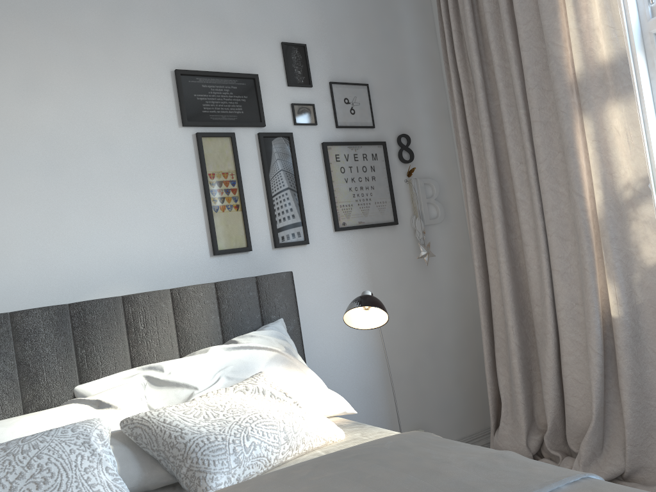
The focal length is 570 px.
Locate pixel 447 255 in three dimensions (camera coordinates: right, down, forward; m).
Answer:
(0.62, -0.01, 2.96)

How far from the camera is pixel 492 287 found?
258 cm

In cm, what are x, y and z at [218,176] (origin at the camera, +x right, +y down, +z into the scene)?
(-45, -33, 233)

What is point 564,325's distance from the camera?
90.0 inches

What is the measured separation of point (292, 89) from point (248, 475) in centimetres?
176

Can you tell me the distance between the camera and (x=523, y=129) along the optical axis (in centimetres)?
238

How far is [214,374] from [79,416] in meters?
0.44

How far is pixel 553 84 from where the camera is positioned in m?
2.20

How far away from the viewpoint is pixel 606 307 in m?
2.20

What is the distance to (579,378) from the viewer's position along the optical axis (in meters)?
2.26

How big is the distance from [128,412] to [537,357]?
1736mm

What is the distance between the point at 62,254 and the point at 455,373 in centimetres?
192

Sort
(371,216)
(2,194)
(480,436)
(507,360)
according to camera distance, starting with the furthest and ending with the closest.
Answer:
(480,436) → (371,216) → (507,360) → (2,194)

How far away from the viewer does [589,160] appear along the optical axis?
7.28 ft

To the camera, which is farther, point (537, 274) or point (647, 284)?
point (537, 274)

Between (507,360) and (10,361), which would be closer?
(10,361)

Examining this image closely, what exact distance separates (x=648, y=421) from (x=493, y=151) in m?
1.23

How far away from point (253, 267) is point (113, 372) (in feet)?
2.35

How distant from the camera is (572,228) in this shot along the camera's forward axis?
226 centimetres

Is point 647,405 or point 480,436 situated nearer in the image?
point 647,405

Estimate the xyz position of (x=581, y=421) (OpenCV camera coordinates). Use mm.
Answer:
(1010, 657, 2264)

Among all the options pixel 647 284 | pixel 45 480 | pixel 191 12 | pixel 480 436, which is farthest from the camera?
pixel 480 436

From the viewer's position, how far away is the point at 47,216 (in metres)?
1.99
